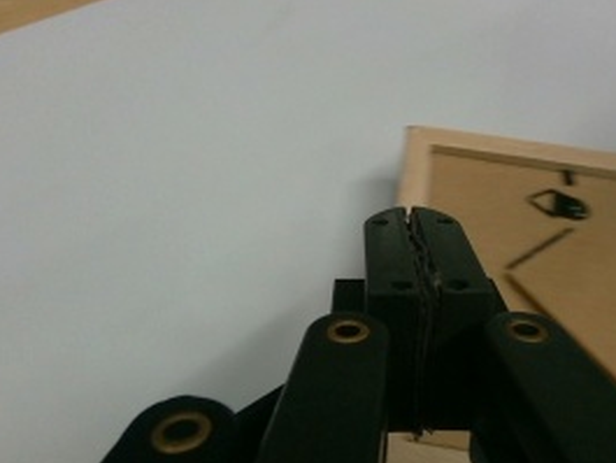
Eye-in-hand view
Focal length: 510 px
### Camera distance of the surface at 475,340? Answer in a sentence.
The distance between the lens and the surface at 475,340 is 7.4cm.

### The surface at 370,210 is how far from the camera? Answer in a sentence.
Measured from the camera, the surface at 370,210 is 19.8cm away.

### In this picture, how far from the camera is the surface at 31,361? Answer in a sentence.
Looking through the camera, the surface at 31,361 is about 16.7cm away.

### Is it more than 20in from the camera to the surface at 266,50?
no

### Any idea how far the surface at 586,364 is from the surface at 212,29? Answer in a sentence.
A string stretched from the surface at 586,364 to the surface at 212,29 would measure 26.0cm.

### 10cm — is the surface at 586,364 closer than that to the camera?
yes

